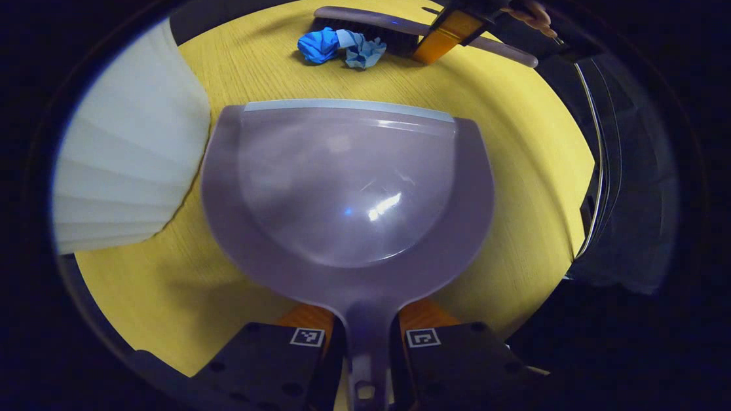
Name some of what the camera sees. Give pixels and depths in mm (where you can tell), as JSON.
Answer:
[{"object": "small broom", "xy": [372, 23]}, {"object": "crumpled blue trash", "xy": [344, 40]}, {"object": "white ribbed garbage bin", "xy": [130, 167]}, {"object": "pale lilac dustpan", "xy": [346, 187], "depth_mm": 151}, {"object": "yellow desktop", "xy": [523, 141]}]

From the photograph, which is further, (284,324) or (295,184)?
(295,184)

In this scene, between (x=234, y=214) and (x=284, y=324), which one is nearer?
(x=284, y=324)

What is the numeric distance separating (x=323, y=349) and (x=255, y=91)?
0.231 m

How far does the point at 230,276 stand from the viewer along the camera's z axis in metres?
0.142

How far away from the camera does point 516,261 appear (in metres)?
0.188

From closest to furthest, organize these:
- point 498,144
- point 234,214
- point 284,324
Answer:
point 284,324
point 234,214
point 498,144

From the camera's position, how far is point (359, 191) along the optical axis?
0.152 meters

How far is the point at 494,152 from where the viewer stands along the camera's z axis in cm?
19.1

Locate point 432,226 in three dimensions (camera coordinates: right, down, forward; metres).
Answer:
(0.052, 0.018, 0.155)

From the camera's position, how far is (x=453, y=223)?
0.481 ft

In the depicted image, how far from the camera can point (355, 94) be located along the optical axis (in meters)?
0.170

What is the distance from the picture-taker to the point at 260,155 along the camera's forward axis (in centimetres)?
14.3

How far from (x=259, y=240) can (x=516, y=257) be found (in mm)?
257

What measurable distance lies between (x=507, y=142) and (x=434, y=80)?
0.116 meters

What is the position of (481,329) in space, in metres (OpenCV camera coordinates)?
(0.051, 0.062, 0.067)

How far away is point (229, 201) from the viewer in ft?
0.415

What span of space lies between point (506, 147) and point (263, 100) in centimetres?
26.1
